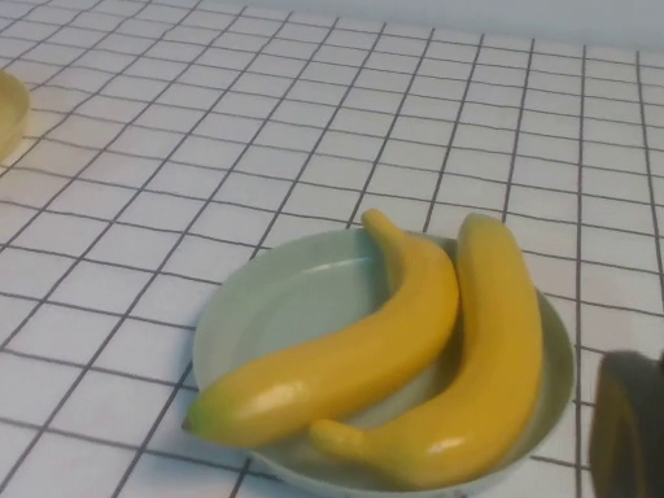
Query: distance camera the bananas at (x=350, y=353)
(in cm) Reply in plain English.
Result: In this image, the depth of the bananas at (x=350, y=353) is roughly 35.6 centimetres.
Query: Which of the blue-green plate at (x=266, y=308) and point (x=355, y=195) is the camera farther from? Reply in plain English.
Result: In this photo, of the blue-green plate at (x=266, y=308) and point (x=355, y=195), the more distant one is point (x=355, y=195).
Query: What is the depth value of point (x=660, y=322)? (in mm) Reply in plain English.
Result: The distance from the camera to point (x=660, y=322) is 438 millimetres.
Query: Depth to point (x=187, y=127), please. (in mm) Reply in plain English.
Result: The depth of point (x=187, y=127) is 624 millimetres.
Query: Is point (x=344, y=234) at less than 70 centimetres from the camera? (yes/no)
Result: yes
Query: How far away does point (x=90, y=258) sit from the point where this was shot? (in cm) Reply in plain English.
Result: The camera is separated from point (x=90, y=258) by 48.4 centimetres.
